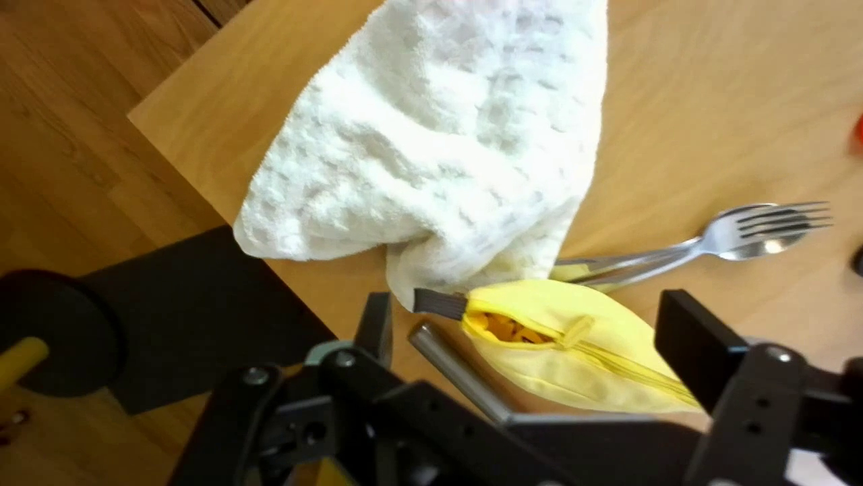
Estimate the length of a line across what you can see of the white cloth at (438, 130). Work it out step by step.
Real size ≈ 18.2 cm
Edge pixels: (307, 86), (589, 182)
Size in pixels = √((589 − 307)² + (182 − 86)²) = 298 px
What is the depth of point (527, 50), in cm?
27.0
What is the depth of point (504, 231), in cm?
27.5
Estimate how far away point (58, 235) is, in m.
1.219
